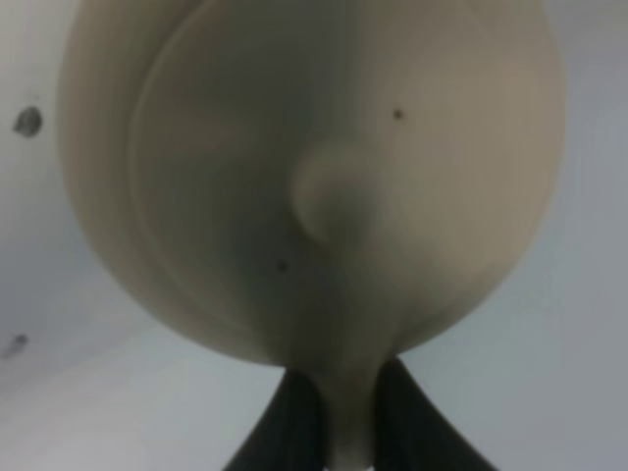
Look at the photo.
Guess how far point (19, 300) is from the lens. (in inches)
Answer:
6.8 inches.
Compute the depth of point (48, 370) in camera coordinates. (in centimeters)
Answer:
19.7 centimeters.
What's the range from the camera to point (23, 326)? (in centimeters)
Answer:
17.9 centimeters.
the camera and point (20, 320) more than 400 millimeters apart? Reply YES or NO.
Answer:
NO.
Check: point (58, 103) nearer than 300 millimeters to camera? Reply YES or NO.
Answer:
YES.
